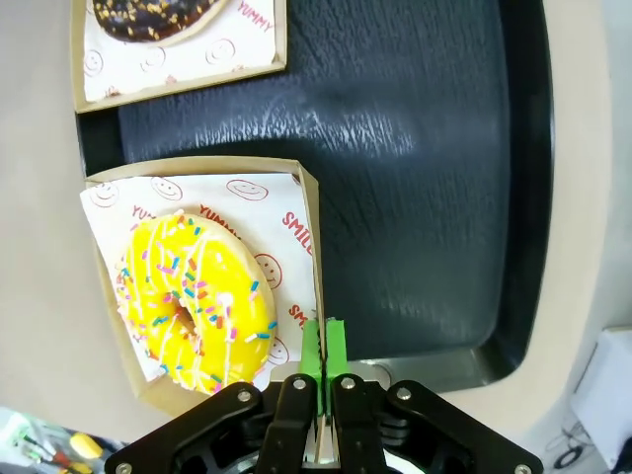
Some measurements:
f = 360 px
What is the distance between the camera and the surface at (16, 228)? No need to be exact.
9 in
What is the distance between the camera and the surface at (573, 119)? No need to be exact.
8 in
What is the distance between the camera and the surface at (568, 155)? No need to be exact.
8 in
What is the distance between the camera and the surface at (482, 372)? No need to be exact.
9 in
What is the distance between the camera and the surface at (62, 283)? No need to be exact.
10 in
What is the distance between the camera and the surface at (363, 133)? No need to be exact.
8 in
